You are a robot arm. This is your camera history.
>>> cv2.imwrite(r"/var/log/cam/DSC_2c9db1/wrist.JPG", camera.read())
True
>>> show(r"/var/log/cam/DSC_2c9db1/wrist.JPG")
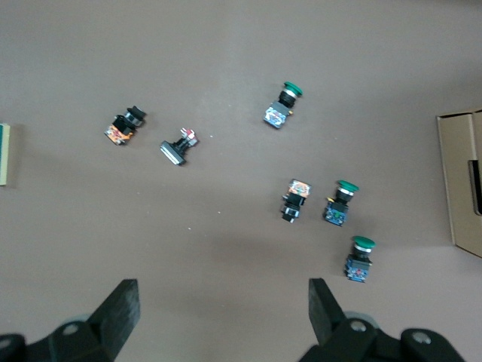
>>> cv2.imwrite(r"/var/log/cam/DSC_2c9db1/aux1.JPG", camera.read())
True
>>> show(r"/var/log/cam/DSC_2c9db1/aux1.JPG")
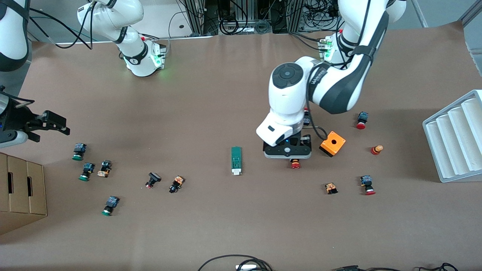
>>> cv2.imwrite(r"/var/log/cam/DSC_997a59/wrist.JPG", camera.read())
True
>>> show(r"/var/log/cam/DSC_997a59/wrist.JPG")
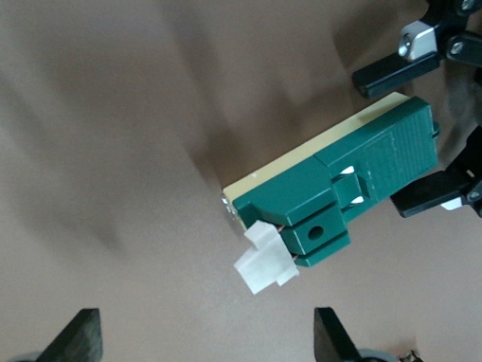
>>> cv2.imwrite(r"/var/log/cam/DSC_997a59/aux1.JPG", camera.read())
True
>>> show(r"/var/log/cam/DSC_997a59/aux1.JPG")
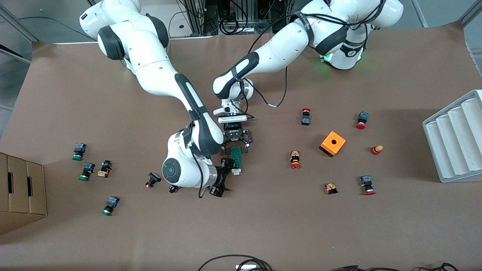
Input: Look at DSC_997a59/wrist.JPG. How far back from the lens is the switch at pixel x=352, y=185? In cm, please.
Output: Estimated at 20.1 centimeters.
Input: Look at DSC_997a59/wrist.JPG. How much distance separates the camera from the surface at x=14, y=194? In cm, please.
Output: Around 17.6 centimeters.
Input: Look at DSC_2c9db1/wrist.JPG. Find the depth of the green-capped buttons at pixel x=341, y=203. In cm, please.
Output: The camera is 52.8 centimeters from the green-capped buttons at pixel x=341, y=203.
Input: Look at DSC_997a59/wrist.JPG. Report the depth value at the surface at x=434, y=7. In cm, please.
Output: The surface at x=434, y=7 sits about 16.6 centimeters away.
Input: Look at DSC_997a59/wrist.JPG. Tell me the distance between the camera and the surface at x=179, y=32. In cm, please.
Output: 16.8 centimeters from the camera.
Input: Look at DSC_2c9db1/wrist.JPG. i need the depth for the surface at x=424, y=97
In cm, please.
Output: The depth is 51.5 centimeters.
